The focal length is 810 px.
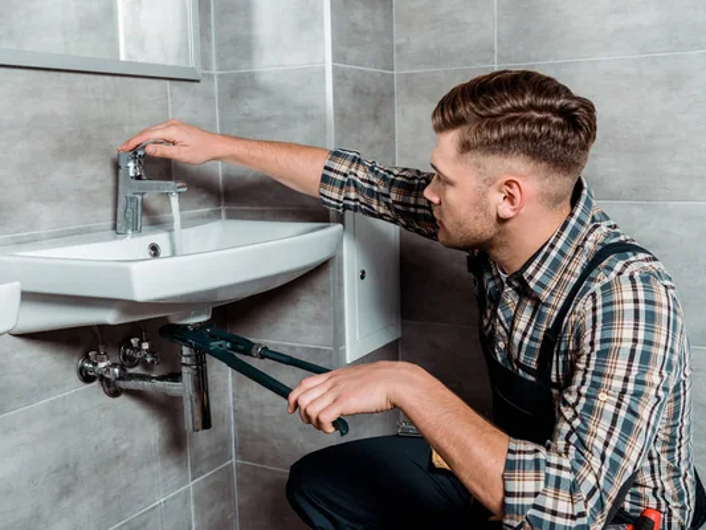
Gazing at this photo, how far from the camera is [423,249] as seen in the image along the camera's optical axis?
218 cm

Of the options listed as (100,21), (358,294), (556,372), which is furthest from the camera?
(358,294)

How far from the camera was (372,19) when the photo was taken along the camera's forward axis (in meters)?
2.00

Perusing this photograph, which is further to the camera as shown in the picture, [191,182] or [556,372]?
[191,182]

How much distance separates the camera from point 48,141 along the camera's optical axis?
154 centimetres

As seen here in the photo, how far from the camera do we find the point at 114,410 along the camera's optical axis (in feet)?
5.65

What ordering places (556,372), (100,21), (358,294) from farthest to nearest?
(358,294), (100,21), (556,372)

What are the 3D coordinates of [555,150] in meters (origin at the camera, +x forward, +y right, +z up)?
(1.31, 0.33, 0.18)

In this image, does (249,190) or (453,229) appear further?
(249,190)

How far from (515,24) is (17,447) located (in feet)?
4.77

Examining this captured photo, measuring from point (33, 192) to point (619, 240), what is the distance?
1.05 m

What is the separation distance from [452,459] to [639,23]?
47.6 inches

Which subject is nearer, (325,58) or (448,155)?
(448,155)

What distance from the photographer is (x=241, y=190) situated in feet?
6.42

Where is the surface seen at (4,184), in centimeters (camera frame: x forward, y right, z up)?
(146, -63, 14)

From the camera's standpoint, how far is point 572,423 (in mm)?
1100

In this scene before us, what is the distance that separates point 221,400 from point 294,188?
610 mm

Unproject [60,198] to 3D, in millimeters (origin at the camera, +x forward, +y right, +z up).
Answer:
(1567, -566, 129)

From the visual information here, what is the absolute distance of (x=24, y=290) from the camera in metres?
1.32

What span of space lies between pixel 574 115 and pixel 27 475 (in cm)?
118

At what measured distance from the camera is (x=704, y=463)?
75.2 inches

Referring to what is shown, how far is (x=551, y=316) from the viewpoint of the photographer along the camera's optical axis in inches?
51.2

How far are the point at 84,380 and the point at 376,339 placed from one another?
751 millimetres
